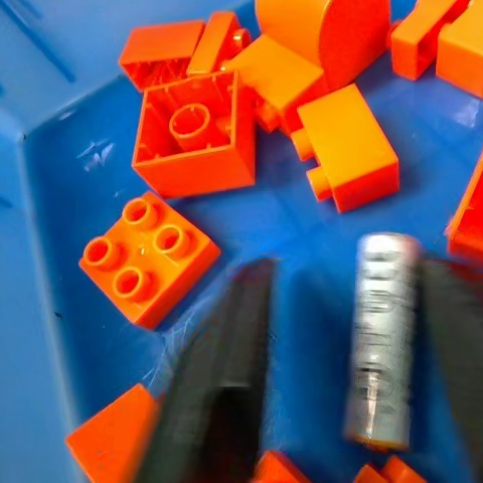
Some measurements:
> The battery, length end to end?
1: 0.091 meters
2: 0.050 meters
2
> Set the gripper width for the battery: how wide is it?
1: 0.014 meters
2: 0.030 meters
1
> Where along the depth axis is the battery, counting from the camera?
1: 0.061 meters
2: 0.091 meters
2
